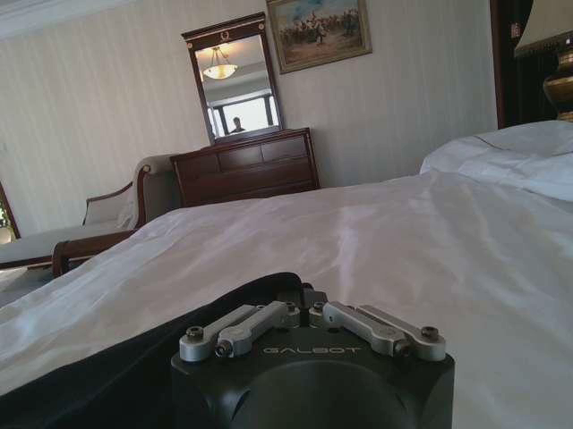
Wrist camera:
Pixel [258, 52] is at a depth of 3.0 m.
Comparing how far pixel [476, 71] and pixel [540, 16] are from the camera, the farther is pixel [476, 71].
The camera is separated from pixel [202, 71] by 3.1 m.
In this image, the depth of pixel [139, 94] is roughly 3.3 m.
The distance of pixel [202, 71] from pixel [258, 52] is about 0.5 m.
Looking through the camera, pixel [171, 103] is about 3.3 m away.
